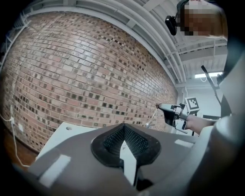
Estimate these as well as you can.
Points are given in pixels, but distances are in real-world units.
Going straight from pixel column 98, row 46 to pixel column 76, row 73 covers 43.4 centimeters.
From the lens, pixel column 141, row 83 is about 90.5 centimeters away.
Seen from the camera, pixel column 86, row 116 lies at a depth of 52.6 centimeters.
Seen from the camera, of pixel column 141, row 114 and pixel column 104, row 133 the further one is pixel column 141, row 114.
Comparing pixel column 141, row 65 with pixel column 98, row 46, the object at greater depth is pixel column 141, row 65.
Pixel column 76, row 73 lies at roughly 46.2 centimeters from the camera.
